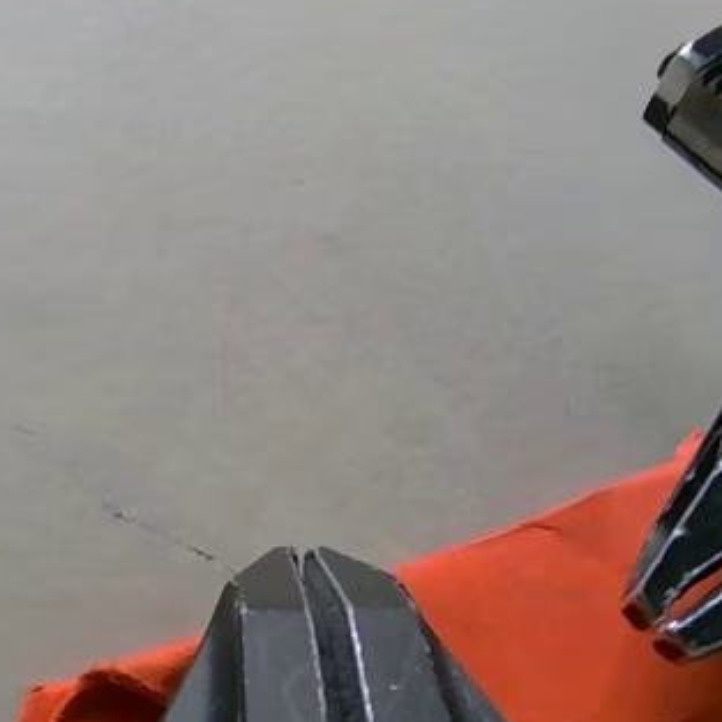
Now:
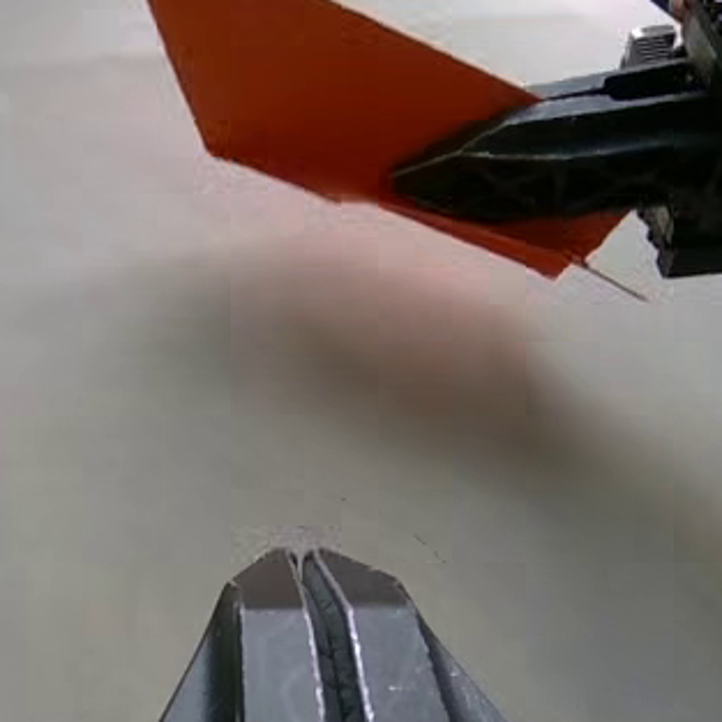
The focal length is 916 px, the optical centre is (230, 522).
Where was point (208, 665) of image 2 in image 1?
on the gripper
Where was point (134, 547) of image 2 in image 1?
out of view
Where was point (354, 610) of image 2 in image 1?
on the gripper
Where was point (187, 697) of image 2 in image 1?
on the gripper
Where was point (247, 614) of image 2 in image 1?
on the gripper
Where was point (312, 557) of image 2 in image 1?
on the gripper
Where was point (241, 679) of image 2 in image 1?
on the gripper
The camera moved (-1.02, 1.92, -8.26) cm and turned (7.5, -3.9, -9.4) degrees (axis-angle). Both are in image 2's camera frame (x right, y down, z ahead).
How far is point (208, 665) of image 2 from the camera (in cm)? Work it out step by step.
In image 1: it moves with the camera, so can't triangulate
Depth by eye ≈ 7.5 cm
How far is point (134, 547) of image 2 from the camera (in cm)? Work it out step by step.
In image 1: out of view, so can't triangulate
Depth by eye ≈ 17.4 cm
